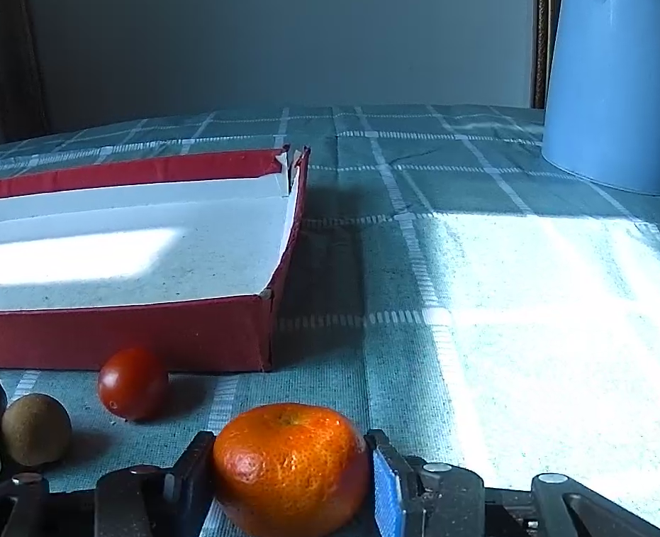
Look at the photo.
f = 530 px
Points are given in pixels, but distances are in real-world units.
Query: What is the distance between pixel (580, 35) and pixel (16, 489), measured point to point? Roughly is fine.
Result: Straight line: 19 in.
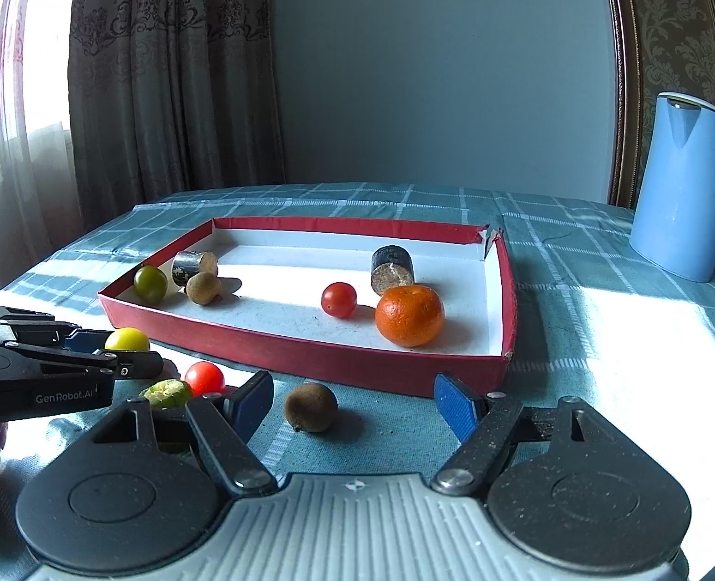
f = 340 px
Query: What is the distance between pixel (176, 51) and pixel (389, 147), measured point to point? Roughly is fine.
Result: Straight line: 32 in.
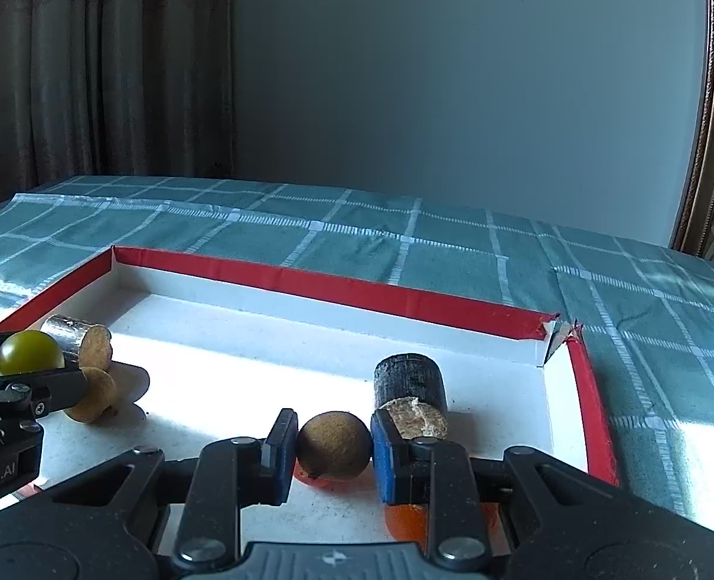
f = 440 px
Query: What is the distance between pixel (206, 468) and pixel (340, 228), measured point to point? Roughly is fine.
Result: Straight line: 14 in.
